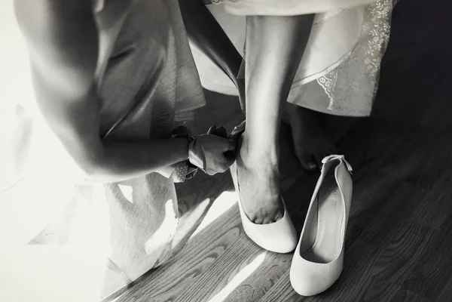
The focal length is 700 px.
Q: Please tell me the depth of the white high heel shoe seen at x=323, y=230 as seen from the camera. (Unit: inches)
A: 41.5 inches
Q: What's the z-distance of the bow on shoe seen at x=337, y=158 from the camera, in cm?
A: 106.3 centimetres
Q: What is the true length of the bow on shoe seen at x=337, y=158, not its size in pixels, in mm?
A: 45 millimetres
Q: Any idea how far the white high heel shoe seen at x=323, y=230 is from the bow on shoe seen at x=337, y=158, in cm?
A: 11.2 centimetres
